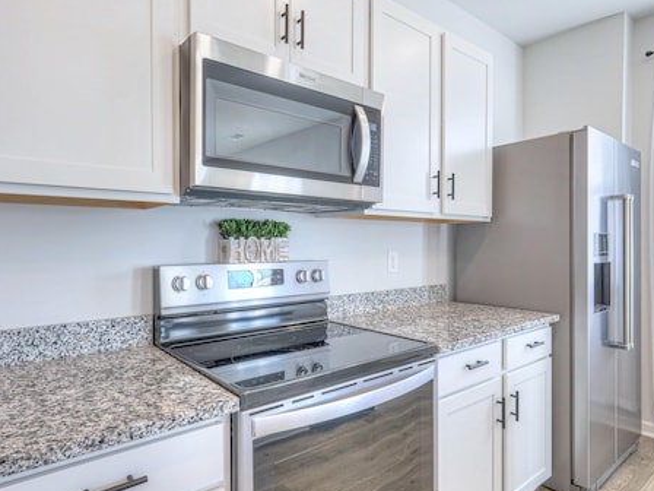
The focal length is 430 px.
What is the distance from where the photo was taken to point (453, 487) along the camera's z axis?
5.38 ft

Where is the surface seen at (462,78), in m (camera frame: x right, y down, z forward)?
(0.66, -0.82, 2.20)

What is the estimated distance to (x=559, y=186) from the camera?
2194 mm

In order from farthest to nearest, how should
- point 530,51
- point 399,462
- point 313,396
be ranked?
point 530,51 > point 399,462 > point 313,396

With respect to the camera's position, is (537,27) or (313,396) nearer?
(313,396)

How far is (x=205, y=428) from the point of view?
0.95 metres

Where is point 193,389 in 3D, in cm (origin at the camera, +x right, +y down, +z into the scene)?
(-33, 35, 103)

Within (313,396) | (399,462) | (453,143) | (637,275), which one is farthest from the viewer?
(637,275)

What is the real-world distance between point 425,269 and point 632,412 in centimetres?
141

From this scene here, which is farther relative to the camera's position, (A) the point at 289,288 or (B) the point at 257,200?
(A) the point at 289,288

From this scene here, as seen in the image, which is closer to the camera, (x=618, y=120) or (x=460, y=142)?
(x=460, y=142)

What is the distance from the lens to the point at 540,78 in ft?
10.5

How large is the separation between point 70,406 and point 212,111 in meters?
0.83

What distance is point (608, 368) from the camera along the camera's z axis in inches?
89.7

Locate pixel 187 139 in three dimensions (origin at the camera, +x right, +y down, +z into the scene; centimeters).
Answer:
(-40, -30, 121)

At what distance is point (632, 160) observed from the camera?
2532 mm

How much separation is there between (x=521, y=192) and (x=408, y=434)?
147 cm

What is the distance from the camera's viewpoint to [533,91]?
3248mm

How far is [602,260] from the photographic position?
2.23 metres

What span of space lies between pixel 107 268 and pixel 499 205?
198cm

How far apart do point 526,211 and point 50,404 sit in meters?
2.22

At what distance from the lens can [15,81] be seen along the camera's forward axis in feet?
3.18

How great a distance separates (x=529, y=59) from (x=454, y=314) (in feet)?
7.17
